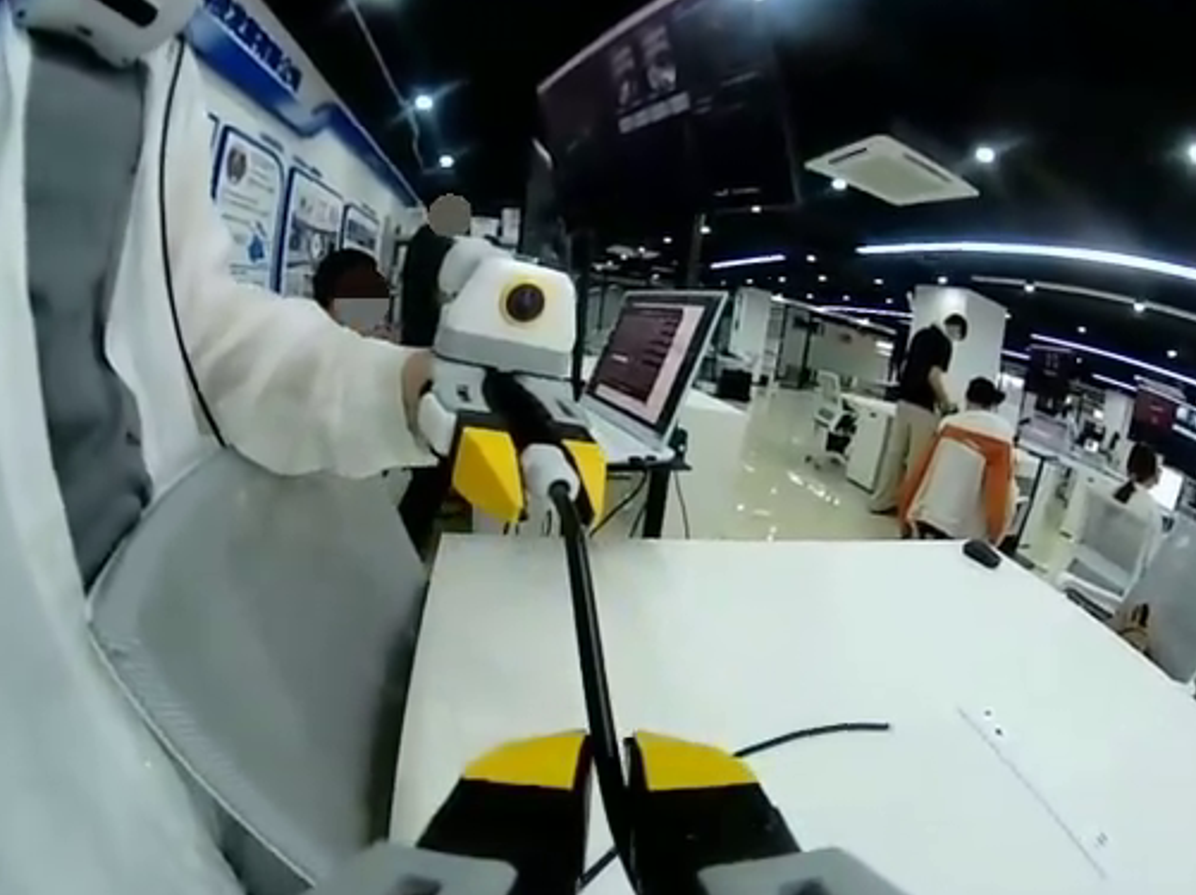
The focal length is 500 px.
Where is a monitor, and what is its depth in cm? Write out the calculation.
Position in the image: (652, 354)
Opposite edges: (621, 424), (679, 292)
Size in the image = sqrt((679 - 621)**2 + (424 - 292)**2) = 144 px
Real size ~ 23.5 cm
Depth = focal length * real size / size in the image = 500 * 23.5 / 144 = 81.6 cm
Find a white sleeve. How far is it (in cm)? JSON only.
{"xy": [301, 390], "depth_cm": 30.4}
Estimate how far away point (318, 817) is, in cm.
23.9
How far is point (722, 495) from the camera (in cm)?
240.1
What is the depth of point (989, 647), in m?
0.566
